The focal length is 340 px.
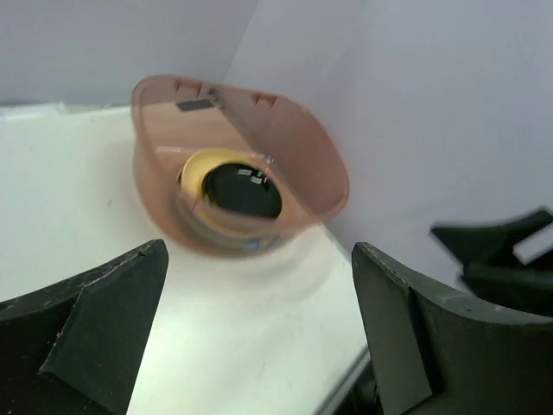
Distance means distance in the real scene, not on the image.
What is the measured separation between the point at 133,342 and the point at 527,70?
2.120 ft

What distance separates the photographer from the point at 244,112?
0.838 meters

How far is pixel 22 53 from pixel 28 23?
54 mm

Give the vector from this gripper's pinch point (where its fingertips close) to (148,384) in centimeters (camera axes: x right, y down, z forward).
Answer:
(-15.8, 21.6, 30.2)

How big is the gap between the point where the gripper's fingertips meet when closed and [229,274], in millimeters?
475

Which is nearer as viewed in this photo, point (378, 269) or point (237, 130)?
point (378, 269)

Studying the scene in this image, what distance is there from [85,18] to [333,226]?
26.09 inches

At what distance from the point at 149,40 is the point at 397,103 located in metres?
0.517

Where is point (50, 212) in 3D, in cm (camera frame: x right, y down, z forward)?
(-34.1, 0.2, 52.3)

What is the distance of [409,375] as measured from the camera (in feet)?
0.284

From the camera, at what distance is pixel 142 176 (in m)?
0.642

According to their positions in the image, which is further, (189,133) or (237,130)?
(237,130)

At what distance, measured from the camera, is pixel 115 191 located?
59.7cm

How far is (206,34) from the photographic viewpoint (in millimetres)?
770

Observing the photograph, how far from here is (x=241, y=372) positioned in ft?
1.703

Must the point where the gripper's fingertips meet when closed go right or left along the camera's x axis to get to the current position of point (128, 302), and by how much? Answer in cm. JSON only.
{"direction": "left", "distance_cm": 4.2}

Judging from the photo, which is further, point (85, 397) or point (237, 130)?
point (237, 130)

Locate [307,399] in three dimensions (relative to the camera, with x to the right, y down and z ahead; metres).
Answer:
(0.060, 0.304, 0.542)

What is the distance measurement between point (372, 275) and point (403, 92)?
620mm

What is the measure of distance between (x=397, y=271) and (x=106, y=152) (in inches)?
25.61

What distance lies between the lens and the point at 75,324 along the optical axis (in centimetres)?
8.3

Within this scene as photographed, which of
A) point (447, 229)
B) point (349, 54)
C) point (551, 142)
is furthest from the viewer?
point (349, 54)

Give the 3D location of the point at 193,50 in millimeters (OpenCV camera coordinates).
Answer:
(-178, -375, 791)

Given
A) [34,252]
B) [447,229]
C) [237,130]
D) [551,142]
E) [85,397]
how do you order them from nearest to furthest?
[85,397]
[447,229]
[34,252]
[551,142]
[237,130]

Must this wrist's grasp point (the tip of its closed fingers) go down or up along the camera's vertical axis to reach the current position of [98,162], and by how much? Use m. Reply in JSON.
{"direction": "up", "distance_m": 0.106}

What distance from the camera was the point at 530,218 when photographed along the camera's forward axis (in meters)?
0.343

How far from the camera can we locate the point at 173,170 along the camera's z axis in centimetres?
69.0
